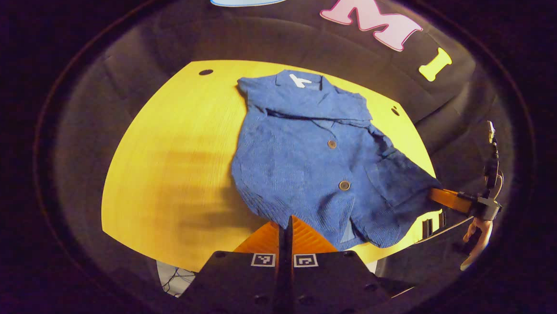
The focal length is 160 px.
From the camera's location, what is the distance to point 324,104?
1.333 feet

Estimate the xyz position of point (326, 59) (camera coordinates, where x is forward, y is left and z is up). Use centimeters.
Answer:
(49.2, -19.0, 46.3)

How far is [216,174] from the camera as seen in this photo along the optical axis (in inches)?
10.76

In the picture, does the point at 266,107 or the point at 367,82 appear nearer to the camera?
the point at 266,107

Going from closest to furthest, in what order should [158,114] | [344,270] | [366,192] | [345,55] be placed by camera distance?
[344,270], [366,192], [158,114], [345,55]

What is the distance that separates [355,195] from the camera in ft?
0.874

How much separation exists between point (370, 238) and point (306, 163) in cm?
21.0

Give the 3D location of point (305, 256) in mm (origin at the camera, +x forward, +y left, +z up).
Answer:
(70, -15, -65)

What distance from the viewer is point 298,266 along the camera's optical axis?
61 millimetres

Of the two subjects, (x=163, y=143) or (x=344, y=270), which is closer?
(x=344, y=270)

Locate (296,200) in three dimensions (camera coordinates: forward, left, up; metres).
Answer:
(0.258, -0.031, -0.088)

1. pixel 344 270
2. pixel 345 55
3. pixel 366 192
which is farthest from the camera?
pixel 345 55

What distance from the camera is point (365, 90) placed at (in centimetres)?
60.1

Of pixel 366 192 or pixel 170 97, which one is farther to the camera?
pixel 170 97

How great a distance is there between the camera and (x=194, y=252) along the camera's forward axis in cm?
18.7

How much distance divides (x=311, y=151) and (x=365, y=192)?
153mm

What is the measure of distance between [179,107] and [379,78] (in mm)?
823

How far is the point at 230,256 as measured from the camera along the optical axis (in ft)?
0.223

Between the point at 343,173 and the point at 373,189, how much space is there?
8.5 centimetres

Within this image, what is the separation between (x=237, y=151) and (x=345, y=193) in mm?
227

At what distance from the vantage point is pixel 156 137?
29.3cm

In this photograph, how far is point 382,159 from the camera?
33.1 centimetres

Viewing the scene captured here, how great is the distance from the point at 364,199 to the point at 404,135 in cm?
47.0
